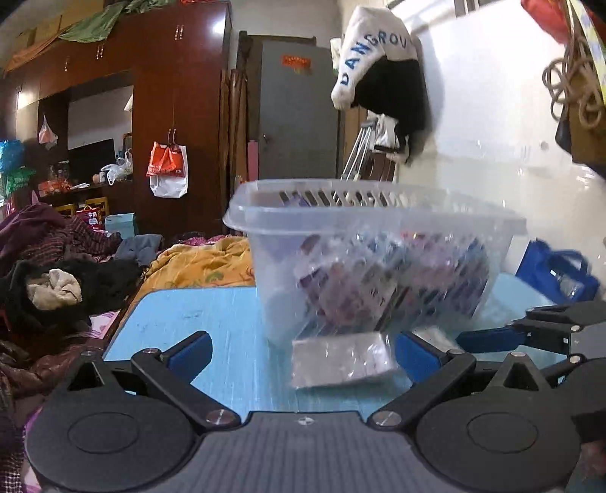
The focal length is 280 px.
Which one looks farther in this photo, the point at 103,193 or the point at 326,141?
the point at 326,141

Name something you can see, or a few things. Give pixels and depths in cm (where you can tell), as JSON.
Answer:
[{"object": "small flat box", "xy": [343, 358], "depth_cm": 19.7}, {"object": "clear slotted basket", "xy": [371, 257]}, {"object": "blue table", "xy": [212, 322], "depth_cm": 27.7}]

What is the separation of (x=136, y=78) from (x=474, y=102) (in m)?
2.409

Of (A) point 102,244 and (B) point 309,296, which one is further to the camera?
(A) point 102,244

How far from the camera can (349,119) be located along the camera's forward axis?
2.377m

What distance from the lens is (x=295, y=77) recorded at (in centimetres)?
217.3

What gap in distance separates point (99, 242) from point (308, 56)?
236.1 cm

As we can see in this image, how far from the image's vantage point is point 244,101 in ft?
7.400

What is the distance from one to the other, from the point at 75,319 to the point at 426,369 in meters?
0.855

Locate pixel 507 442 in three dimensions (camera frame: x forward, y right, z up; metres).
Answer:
(0.042, 0.046, -0.039)

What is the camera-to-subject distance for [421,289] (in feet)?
0.740

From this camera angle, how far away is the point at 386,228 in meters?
0.180

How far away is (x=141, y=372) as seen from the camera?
0.078 m

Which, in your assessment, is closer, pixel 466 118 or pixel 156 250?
pixel 466 118

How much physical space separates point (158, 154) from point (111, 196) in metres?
0.599

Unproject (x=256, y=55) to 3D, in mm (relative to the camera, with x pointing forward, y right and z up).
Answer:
(2088, -442, 2027)

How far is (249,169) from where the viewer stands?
249.2 centimetres

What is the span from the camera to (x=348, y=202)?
1.159 ft
